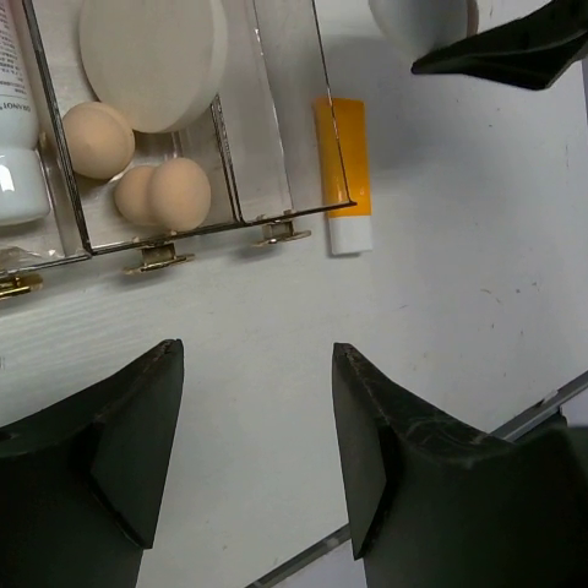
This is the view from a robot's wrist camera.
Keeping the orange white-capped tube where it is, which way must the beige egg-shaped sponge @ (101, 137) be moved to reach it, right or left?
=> right
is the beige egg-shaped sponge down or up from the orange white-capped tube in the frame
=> up
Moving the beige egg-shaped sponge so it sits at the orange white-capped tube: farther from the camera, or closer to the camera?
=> farther
